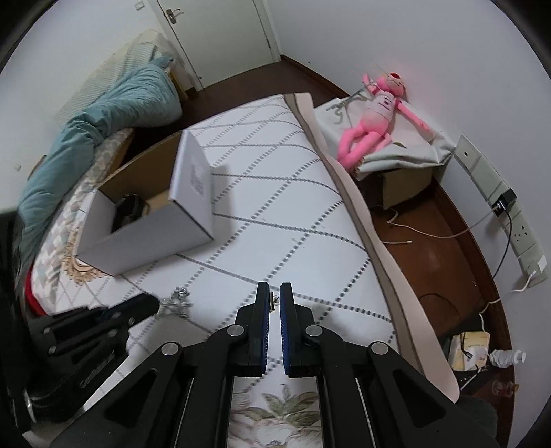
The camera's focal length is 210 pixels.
Q1. When you look at this photo, can you tell me which of the two, the point at (133, 200) or the point at (208, 249), is positioned farther away from the camera that took it?
A1. From the camera's viewpoint, the farther of the point at (133, 200) and the point at (208, 249) is the point at (133, 200).

Q2. When you look at this photo, can you tell me which of the two, the point at (227, 310) or the point at (111, 267), is positioned farther away from the camera that took it?
A2. From the camera's viewpoint, the farther of the point at (227, 310) and the point at (111, 267) is the point at (111, 267).

Q3. When you look at this photo, can you tell me which of the two, the point at (448, 216) or the point at (341, 243), is positioned farther away from the camera that took it?
A3. From the camera's viewpoint, the farther of the point at (448, 216) and the point at (341, 243) is the point at (448, 216).

